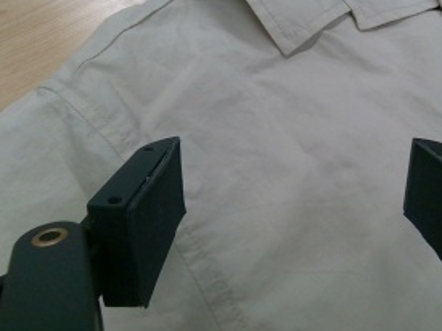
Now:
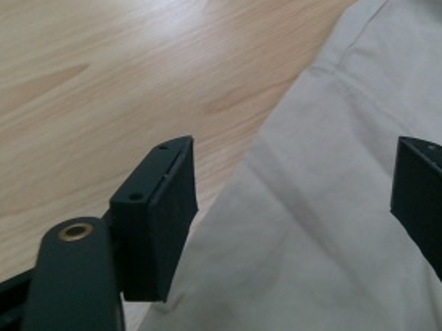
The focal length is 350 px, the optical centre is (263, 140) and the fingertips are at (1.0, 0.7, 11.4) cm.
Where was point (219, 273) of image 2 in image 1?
out of view
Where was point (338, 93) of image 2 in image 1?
[57, 114]
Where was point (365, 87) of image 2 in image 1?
[89, 105]
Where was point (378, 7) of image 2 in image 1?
[147, 14]
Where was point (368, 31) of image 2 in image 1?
[119, 41]
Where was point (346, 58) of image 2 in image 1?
[78, 74]
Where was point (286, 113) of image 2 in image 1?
out of view
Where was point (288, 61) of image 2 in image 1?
[38, 80]
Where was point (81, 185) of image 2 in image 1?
out of view
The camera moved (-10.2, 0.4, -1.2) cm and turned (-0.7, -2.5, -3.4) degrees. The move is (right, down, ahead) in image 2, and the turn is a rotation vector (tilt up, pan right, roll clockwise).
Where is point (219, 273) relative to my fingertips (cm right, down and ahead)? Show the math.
In image 1: out of view, so can't triangulate
Estimated depth ≈ 11.9 cm
Right of the camera = (x - centre x) * depth / focal length = (219 - 263) * 11.9 / 350 = -1.5 cm
Down from the camera = (y - centre y) * depth / focal length = (273 - 140) * 11.9 / 350 = 4.5 cm
Offset = (right, down, depth) - fingertips = (-1.5, 4.5, 11.9) - (1.0, 0.7, 11.4) = (-2.5, 3.8, 0.5) cm
Between the fingers? no
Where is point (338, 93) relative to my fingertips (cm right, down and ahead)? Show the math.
In image 1: (57, 114)
Lens distortion: small
Corrected for the turn = (57, 114) rotated by (0.7, 2.5, 3.4) degrees = (79, 99)
Disparity in x = 79 - 338 = -259 px
Pixels from centre = 79 - 263 = -184 px
Depth = (focal length * move right - pixels from centre * move ahead) / disparity = (350 * (-10.2) - (-184) * (-1.2)) / (-259) = (-3570 - 220.8) / (-259) = -3790.8 / (-259) = 14.6 cm
Right of the camera = (x - centre x) * depth / focal length = (338 - 263) * 14.6 / 350 = 3.1 cm
Down from the camera = (y - centre y) * depth / focal length = (93 - 140) * 14.6 / 350 = -2.0 cm
Offset = (right, down, depth) - fingertips = (3.1, -2.0, 14.6) - (1.0, 0.7, 11.4) = (2.1, -2.7, 3.2) cm
Between the fingers? no
